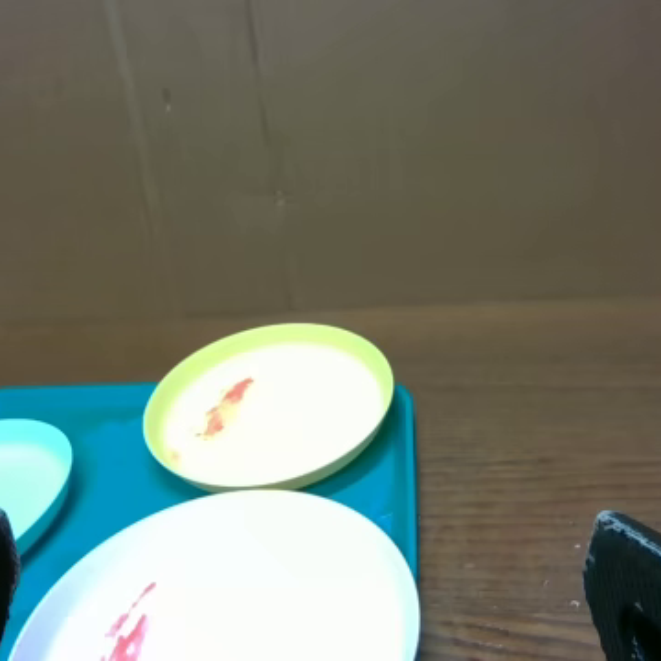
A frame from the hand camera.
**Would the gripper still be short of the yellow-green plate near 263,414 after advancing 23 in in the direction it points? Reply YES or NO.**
NO

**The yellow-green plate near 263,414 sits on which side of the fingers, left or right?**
left

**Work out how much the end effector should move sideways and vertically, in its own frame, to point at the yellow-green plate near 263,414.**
1.1 in left, then 6.9 in down

